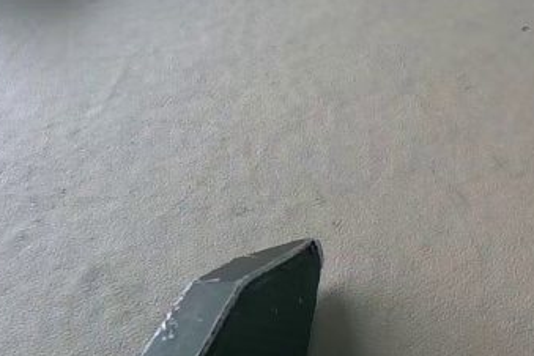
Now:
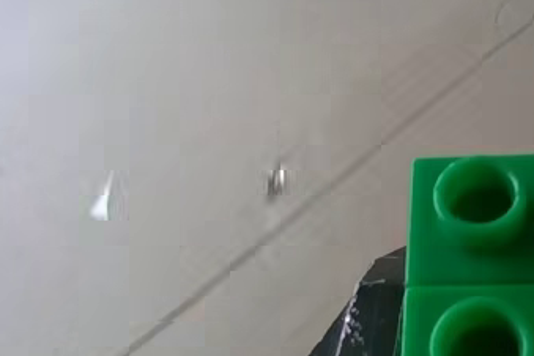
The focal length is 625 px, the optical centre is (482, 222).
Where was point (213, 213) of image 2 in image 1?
out of view
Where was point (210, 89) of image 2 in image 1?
out of view
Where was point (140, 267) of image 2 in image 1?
out of view
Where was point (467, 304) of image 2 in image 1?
out of view
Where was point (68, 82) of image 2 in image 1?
out of view
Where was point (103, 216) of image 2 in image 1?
out of view
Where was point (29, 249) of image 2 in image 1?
out of view
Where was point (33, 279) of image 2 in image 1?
out of view
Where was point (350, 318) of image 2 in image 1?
on the gripper
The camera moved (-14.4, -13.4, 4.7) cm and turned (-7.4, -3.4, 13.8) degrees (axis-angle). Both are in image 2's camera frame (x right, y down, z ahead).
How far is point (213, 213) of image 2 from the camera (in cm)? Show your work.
Match in image 1: out of view, so can't triangulate
Estimated depth ≈ 17.7 cm
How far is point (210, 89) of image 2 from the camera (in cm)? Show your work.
Match in image 1: out of view, so can't triangulate
Estimated depth ≈ 20.7 cm
